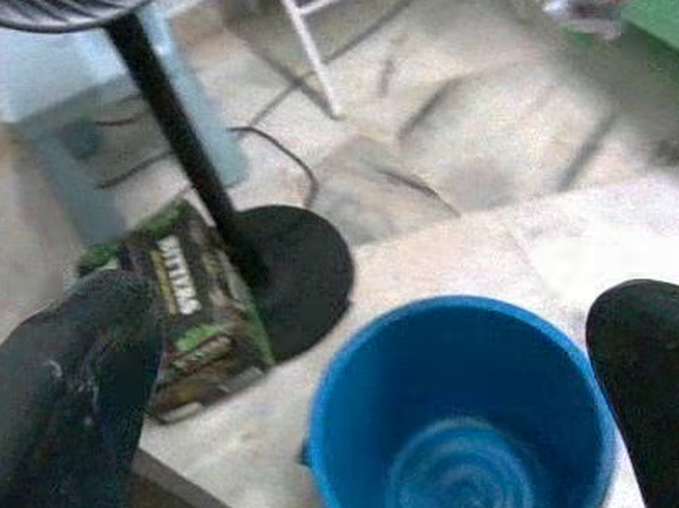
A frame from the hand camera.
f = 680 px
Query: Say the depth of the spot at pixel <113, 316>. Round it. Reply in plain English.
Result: The image puts the spot at pixel <113, 316> at a depth of 3 inches.
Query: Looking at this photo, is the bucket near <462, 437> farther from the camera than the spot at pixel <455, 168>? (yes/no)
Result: No
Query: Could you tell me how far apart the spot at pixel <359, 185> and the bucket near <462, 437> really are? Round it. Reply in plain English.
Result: The bucket near <462, 437> lies at a distance from the spot at pixel <359, 185> of about 17 inches.
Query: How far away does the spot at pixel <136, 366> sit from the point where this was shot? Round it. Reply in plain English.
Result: The estimated depth of the spot at pixel <136, 366> from the camera is 4 inches.
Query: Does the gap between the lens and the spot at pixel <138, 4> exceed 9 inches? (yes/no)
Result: Yes
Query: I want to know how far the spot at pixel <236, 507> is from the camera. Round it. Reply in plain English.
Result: From the viewpoint of this photo, the spot at pixel <236, 507> is 33 inches away.
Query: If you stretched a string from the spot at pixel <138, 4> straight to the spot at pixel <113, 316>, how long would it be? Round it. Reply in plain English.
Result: A string stretched from the spot at pixel <138, 4> to the spot at pixel <113, 316> would measure 20 inches.
